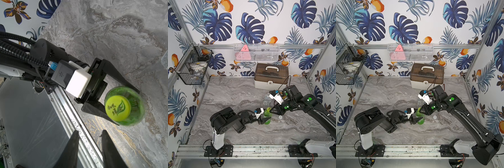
The approach-axis offset between the TCP and the yellow-green cap located at (117, 108) is 1.0 inches.
Laterally, the yellow-green cap located at (117, 108) lies away from the gripper tips by 1.3 inches to the right.
Aiming the end effector at the yellow-green cap located at (117, 108) requires, in the camera image, a move up.
